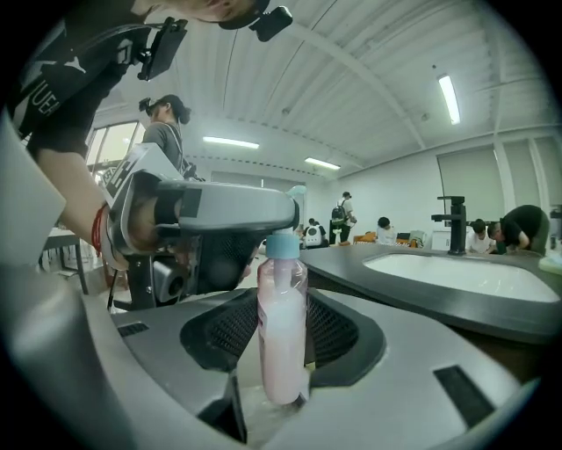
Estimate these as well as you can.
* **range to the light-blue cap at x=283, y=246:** 87 mm.
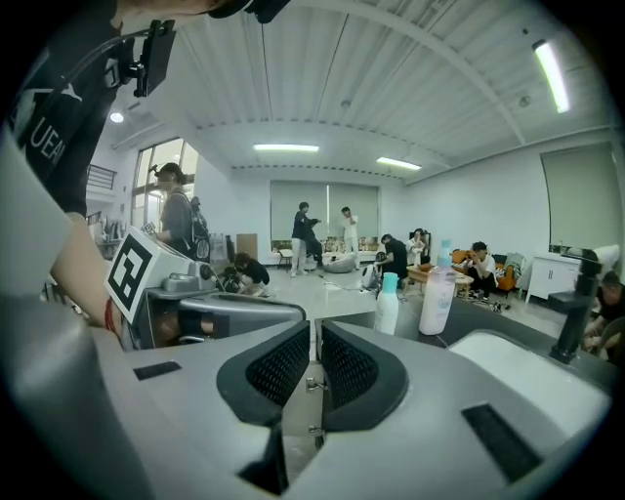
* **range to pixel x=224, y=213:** 3621 mm.
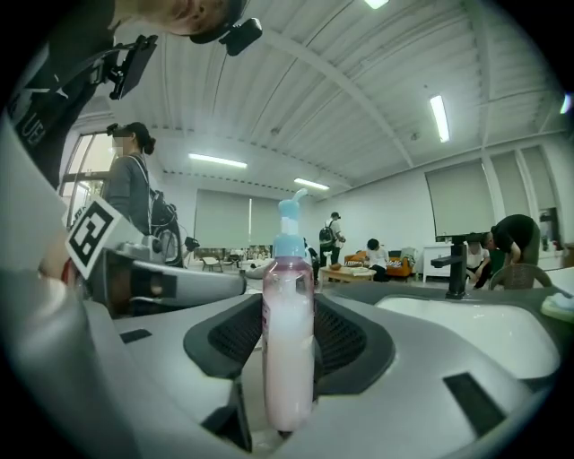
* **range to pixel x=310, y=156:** 2868 mm.
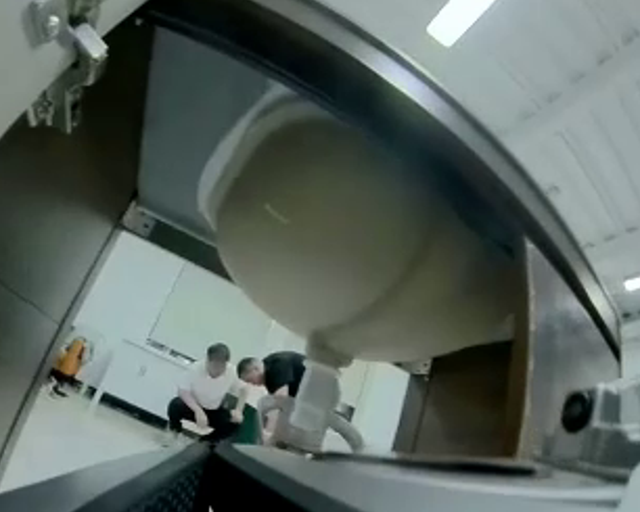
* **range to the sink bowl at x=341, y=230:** 339 mm.
